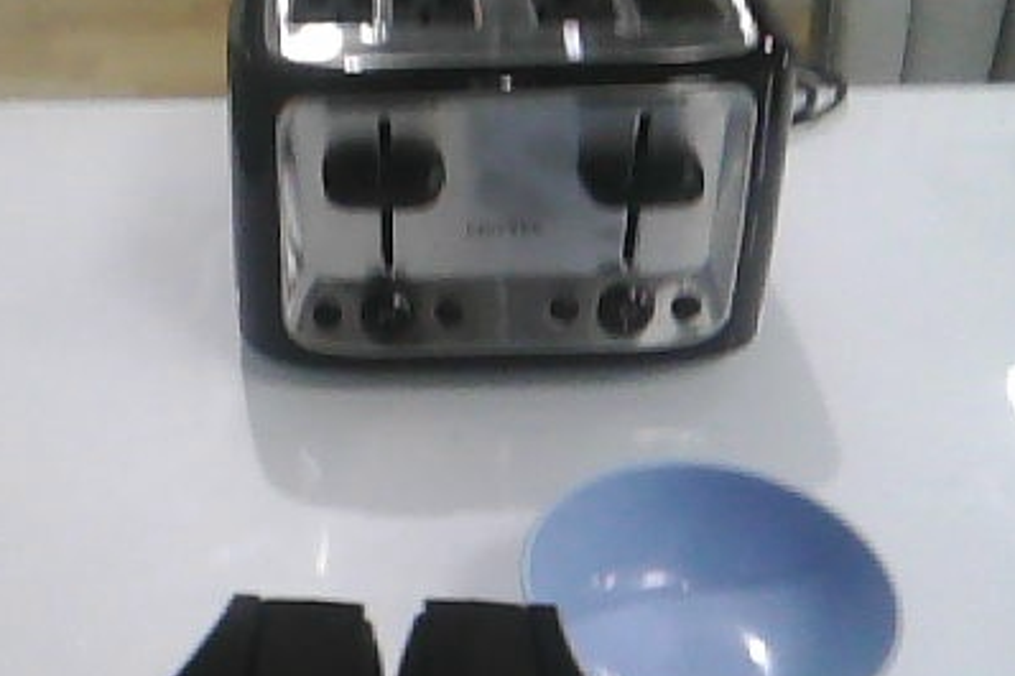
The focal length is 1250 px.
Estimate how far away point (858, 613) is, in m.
0.466
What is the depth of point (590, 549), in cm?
50.5
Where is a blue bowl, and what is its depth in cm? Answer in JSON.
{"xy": [717, 600], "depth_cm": 51.1}
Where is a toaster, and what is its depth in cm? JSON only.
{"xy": [508, 116], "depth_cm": 55.0}
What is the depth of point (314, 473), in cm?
59.1
